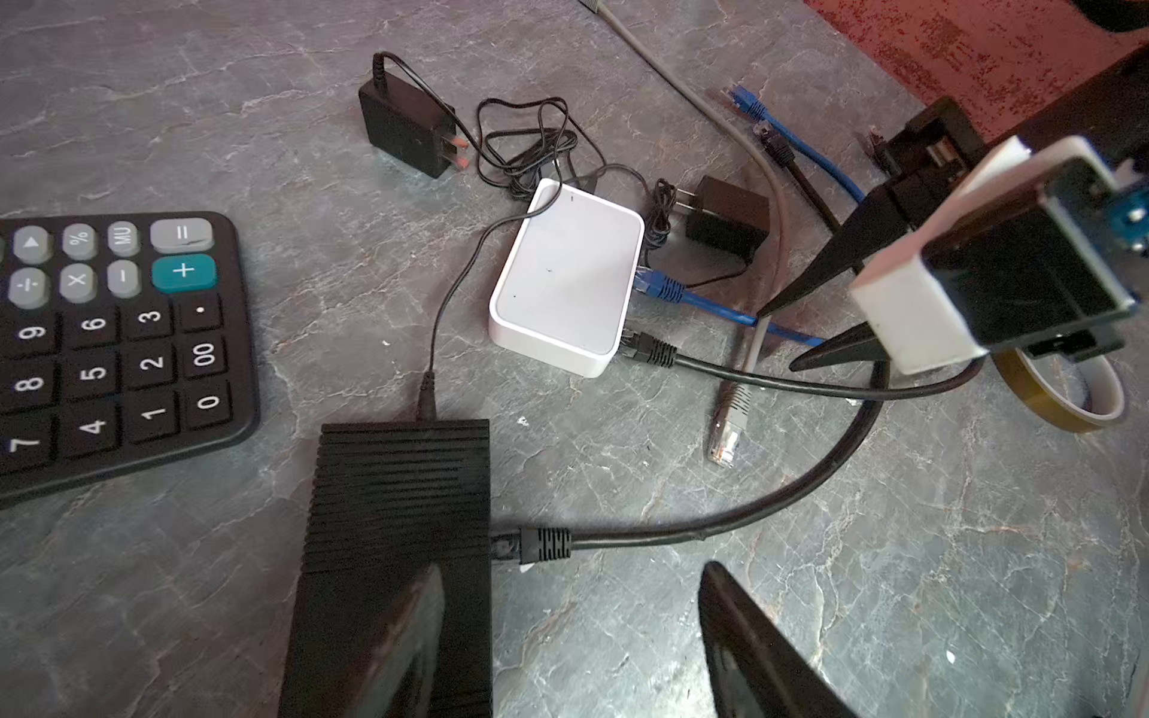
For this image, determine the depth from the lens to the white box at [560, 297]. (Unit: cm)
approx. 21.6 cm
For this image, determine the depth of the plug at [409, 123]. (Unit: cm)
approx. 23.5 cm
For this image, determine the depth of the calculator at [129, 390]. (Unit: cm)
approx. 16.1 cm
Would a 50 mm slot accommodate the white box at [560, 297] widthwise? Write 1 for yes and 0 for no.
0
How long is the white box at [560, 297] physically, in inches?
approx. 4.0 in
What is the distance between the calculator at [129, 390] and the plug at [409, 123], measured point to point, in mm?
approx. 178 mm
